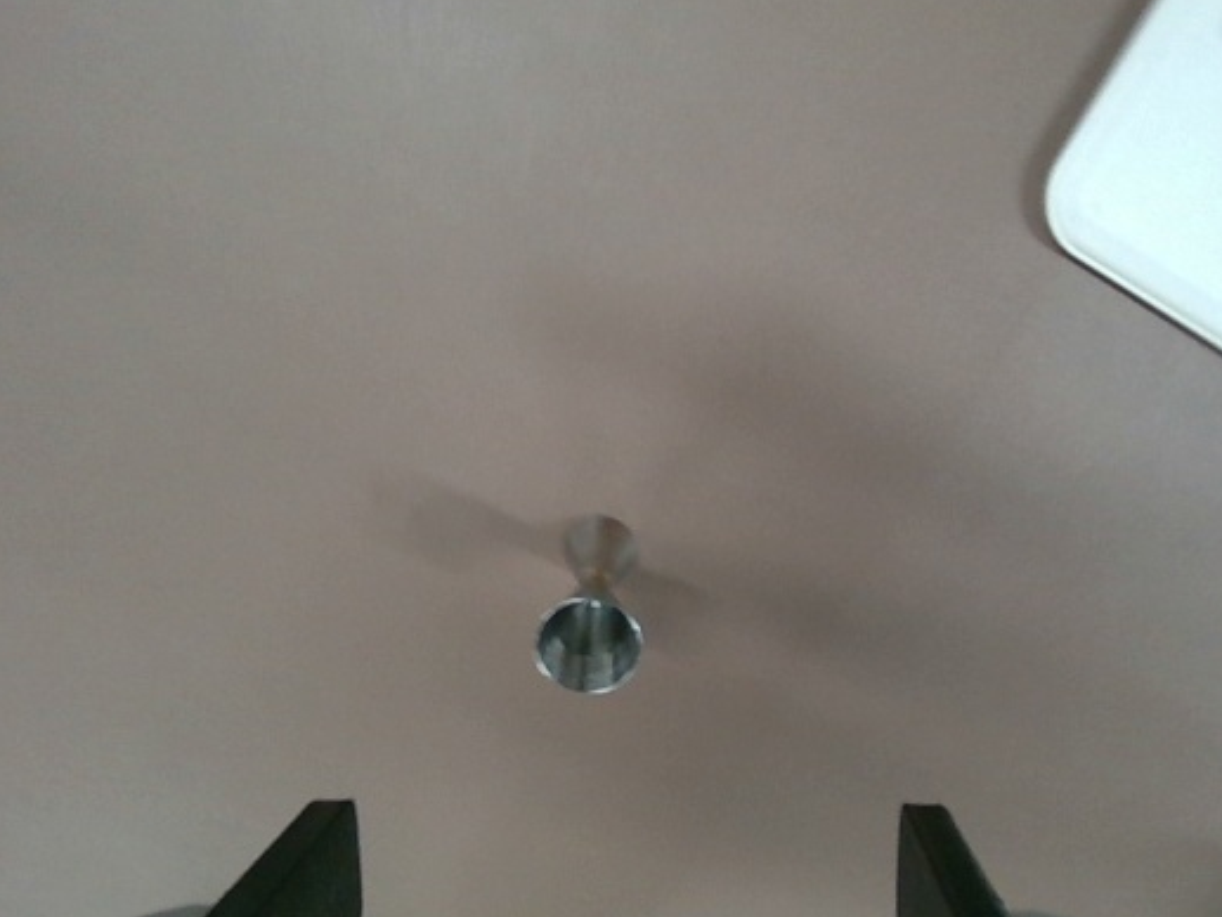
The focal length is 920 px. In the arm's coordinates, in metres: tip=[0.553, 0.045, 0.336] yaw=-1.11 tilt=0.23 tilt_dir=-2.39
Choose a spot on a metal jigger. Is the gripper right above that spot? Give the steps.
Metal jigger: at (580, 641)
Going straight down, the gripper lands at: (623, 435)
Error right in the image ≈ -0.023 m
Error up in the image ≈ -0.073 m
Image right, in the arm's axes = (cos(yaw), sin(yaw)) = (cos(-1.11), sin(-1.11)) = (0.445, -0.896)
Image up, in the arm's axes = (-sin(yaw), cos(yaw)) = (0.896, 0.445)
Move = error right × image right + error up × image up = -0.023 × (0.445, -0.896) + (-0.073) × (0.896, 0.445) = (-0.076, -0.012) m
New position = tip + move = (0.553, 0.045) + (-0.076, -0.012) = (0.477, 0.033) m
Distance to move = √((-0.076)² + (-0.012)²) = 0.077 m
Lined up (within 0.02 m)? 0.077 ≥ 0.02, so no
